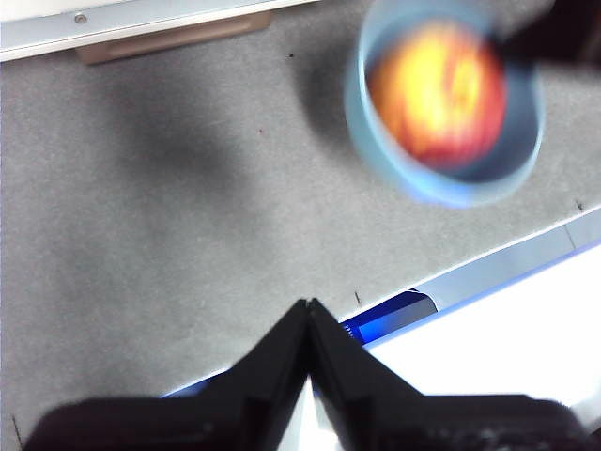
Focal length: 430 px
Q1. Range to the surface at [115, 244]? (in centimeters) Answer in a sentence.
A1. The camera sees the surface at [115, 244] at a depth of 27.5 cm.

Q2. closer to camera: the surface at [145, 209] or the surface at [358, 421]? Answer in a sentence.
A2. The surface at [145, 209] and the surface at [358, 421] differ in depth, and the closer of them is the surface at [358, 421].

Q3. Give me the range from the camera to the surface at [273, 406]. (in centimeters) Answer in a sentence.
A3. The camera depth at the surface at [273, 406] is 7.6 cm.

